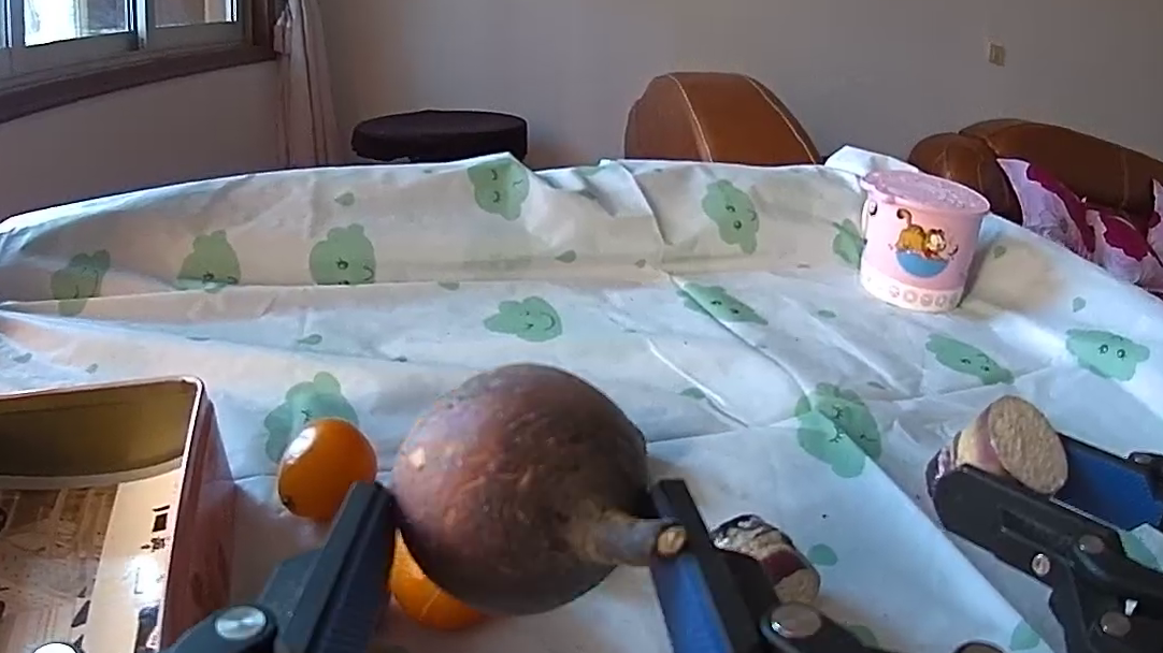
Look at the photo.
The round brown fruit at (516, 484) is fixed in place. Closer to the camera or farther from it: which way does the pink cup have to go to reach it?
closer
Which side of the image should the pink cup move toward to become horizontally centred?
left
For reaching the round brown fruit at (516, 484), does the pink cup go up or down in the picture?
down
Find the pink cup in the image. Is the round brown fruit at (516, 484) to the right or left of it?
left
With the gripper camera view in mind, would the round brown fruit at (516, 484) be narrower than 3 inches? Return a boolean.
true
